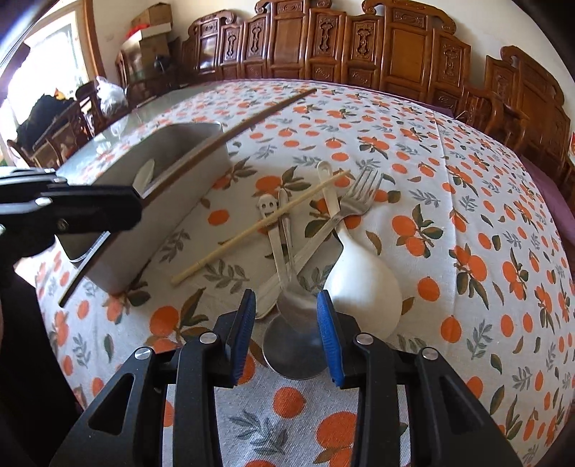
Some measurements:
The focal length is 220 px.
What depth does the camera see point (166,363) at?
6.4cm
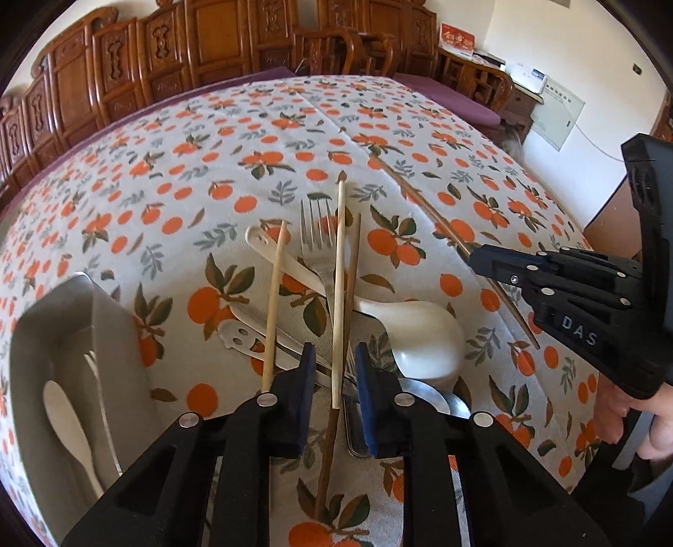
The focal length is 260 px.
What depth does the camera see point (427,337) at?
13.8cm
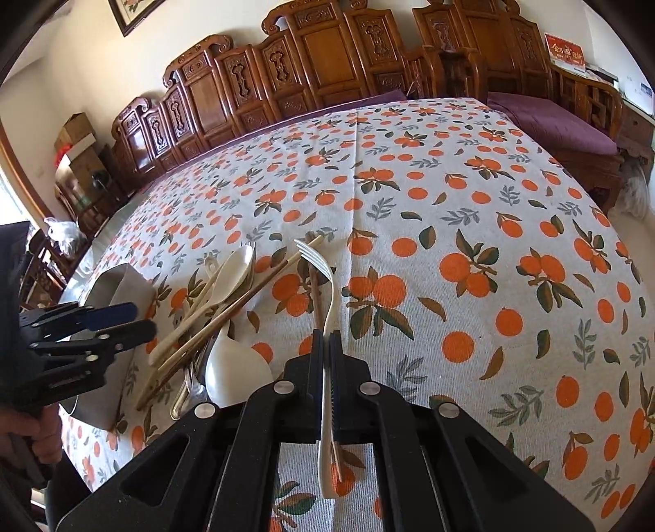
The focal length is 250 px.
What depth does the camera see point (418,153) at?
29.1cm
